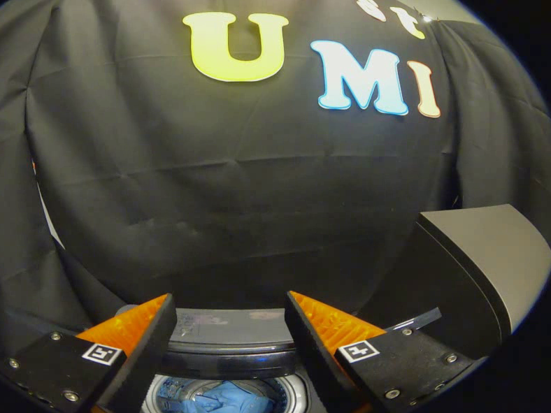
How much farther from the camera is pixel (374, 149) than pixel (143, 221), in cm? 14.8cm.
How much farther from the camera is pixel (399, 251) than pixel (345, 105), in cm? 28.9cm.
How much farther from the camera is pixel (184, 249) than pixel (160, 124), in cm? 13.2cm.
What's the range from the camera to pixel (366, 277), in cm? 89.2cm.
